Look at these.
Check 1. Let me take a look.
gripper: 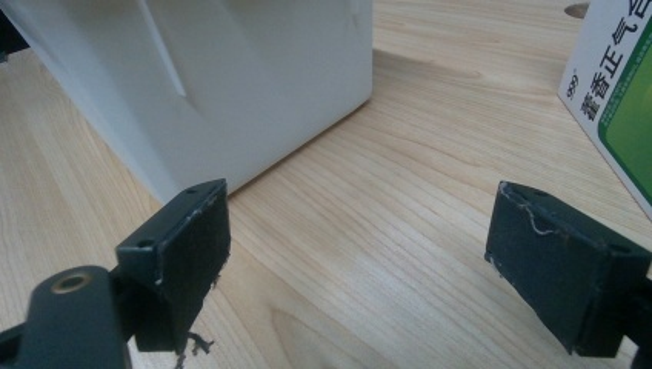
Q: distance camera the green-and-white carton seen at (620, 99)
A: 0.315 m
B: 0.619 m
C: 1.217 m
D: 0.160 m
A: D
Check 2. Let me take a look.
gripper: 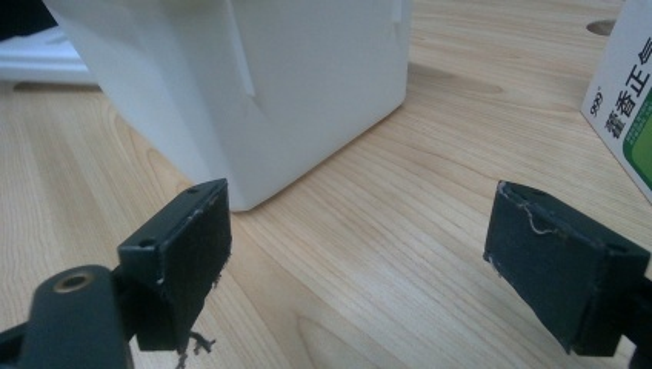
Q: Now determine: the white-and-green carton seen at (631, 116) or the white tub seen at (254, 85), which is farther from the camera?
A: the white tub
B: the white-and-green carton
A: B
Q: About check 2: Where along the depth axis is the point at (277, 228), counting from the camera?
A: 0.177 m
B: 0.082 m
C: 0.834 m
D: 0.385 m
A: A
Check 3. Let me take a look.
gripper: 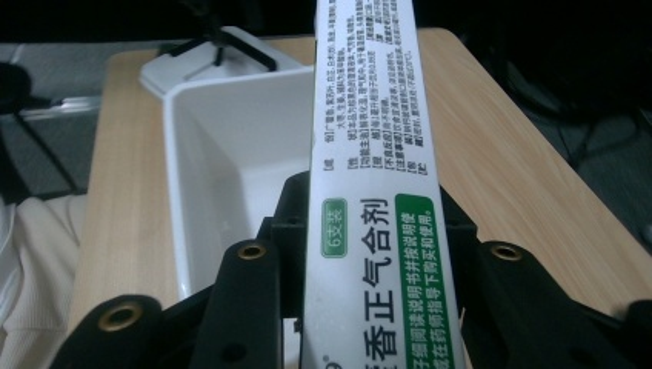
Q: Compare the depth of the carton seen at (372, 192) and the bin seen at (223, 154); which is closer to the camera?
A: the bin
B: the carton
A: B
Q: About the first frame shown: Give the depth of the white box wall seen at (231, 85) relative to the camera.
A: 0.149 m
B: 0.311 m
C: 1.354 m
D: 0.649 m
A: A
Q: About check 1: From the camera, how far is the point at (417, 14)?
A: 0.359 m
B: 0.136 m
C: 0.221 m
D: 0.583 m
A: A
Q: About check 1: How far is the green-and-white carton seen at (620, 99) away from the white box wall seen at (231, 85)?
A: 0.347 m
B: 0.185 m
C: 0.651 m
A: B
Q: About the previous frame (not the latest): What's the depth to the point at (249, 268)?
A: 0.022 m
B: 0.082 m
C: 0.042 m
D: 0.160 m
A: D
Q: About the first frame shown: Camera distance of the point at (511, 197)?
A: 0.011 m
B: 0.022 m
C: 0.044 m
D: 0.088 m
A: D
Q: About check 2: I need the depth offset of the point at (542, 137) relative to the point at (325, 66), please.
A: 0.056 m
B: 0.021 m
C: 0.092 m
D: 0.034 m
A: D
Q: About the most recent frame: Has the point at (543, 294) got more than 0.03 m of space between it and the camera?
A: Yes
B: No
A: A
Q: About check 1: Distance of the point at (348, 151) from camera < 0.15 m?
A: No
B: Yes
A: A
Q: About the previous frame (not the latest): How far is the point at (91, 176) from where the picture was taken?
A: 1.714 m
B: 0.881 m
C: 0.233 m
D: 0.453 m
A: C
